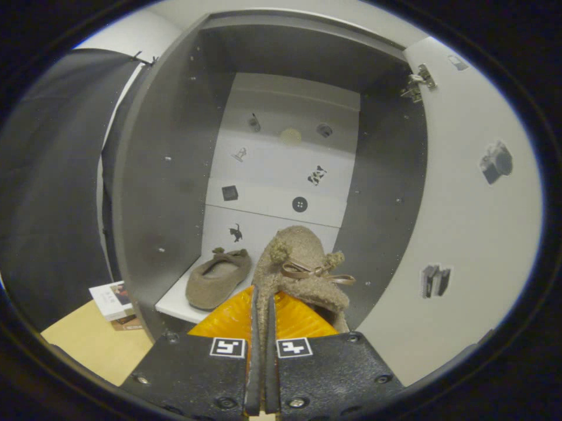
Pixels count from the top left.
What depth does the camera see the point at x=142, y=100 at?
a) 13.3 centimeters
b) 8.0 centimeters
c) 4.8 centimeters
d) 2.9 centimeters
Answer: a) 13.3 centimeters
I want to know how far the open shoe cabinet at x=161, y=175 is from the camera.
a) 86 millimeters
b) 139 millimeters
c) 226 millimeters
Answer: c) 226 millimeters
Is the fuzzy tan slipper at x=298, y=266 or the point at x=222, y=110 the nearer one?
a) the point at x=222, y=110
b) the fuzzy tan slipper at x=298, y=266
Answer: b) the fuzzy tan slipper at x=298, y=266
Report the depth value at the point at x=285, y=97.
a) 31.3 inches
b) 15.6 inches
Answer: b) 15.6 inches
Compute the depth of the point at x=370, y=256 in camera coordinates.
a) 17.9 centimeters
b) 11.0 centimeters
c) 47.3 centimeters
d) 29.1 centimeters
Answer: d) 29.1 centimeters
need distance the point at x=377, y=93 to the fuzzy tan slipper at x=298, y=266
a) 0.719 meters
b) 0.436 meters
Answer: b) 0.436 meters
